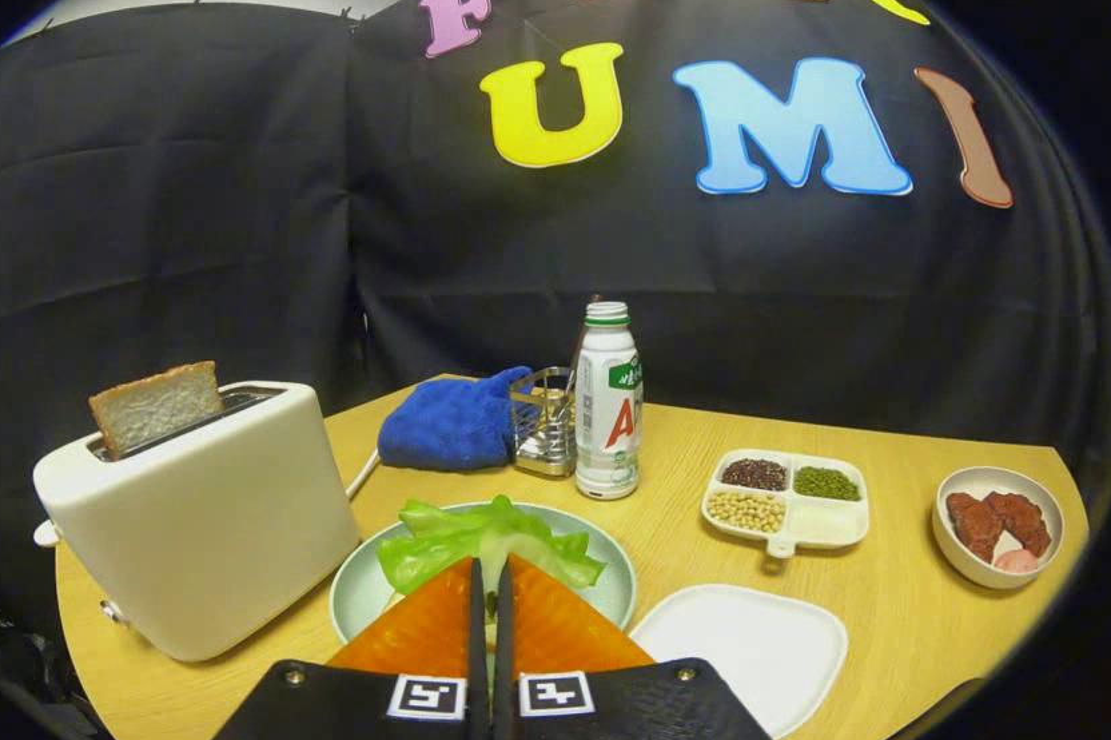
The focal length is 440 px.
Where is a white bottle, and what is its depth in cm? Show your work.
Pixel: (608, 404)
Endpoints: (574, 398), (642, 398)
Apparent size = 642 - 574 = 68 px
Actual size ≈ 6.1 cm
Distance from the camera = focal length · actual size / apparent size = 440 · 6.1 / 68 = 39.5 cm
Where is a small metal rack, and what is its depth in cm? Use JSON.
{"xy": [545, 422], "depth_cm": 46.8}
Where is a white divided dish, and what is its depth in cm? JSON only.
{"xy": [787, 497], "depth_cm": 31.7}
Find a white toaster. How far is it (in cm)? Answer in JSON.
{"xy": [202, 529], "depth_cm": 20.5}
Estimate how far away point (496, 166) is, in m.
0.764
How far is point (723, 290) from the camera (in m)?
0.592
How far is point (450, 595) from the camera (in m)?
0.112
